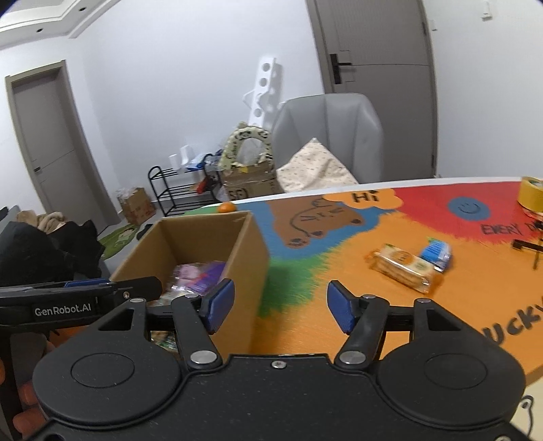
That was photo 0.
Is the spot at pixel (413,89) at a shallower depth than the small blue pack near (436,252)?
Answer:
no
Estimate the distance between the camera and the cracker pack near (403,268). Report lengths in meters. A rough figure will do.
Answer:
0.3
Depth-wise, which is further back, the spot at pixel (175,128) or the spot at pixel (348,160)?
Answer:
spot at pixel (175,128)
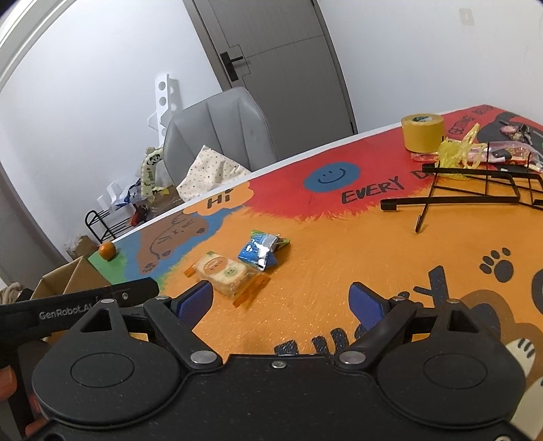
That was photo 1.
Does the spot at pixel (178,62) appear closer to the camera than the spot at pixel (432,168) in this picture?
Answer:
no
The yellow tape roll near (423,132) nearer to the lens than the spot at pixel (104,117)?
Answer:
yes
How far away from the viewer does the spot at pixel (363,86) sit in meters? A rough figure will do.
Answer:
1.4
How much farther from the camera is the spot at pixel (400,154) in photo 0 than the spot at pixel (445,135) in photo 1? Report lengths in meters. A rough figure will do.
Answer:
1.4
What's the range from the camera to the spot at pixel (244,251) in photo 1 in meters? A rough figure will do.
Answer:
0.3
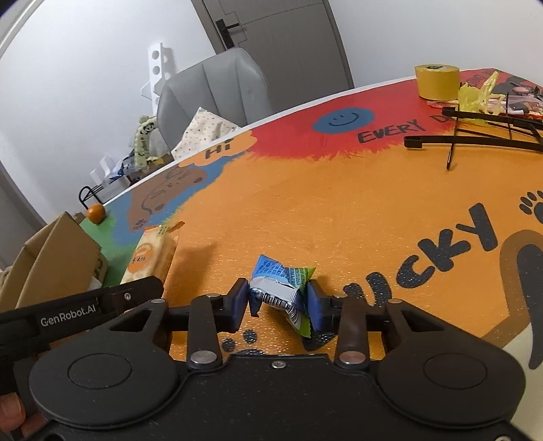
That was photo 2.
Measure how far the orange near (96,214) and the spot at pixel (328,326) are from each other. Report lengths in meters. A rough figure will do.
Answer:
0.5
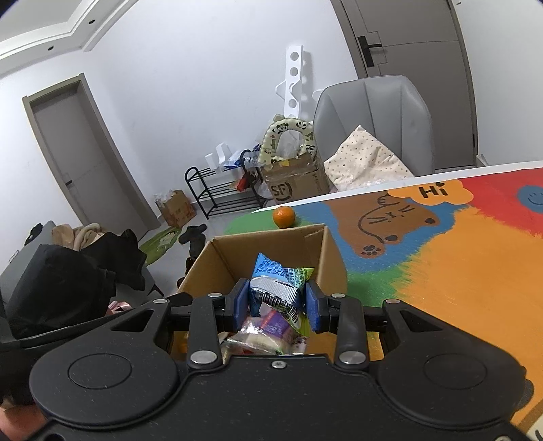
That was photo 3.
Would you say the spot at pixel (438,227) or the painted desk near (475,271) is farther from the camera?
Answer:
spot at pixel (438,227)
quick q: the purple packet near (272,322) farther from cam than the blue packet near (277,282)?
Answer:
yes
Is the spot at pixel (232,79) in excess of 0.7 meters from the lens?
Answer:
yes
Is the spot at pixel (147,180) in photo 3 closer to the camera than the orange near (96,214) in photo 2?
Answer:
no
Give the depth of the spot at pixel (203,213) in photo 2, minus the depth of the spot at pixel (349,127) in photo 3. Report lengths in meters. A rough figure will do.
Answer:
-0.6
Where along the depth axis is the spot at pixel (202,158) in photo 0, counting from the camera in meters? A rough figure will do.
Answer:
2.0
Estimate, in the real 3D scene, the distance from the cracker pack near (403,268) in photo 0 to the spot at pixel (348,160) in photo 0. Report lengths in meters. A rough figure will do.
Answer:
0.8
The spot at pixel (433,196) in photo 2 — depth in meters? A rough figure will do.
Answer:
0.2
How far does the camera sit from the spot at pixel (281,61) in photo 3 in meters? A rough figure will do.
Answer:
1.6
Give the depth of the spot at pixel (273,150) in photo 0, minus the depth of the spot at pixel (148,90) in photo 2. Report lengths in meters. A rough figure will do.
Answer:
-0.4
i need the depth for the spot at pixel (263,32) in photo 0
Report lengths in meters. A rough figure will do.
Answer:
1.5
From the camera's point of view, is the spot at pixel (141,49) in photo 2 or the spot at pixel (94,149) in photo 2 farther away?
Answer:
spot at pixel (94,149) in photo 2
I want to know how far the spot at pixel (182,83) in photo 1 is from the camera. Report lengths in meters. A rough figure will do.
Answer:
1.5
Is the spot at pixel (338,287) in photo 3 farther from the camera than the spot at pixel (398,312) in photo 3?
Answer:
yes
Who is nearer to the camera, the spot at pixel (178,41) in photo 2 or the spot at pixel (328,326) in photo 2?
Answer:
spot at pixel (328,326) in photo 2
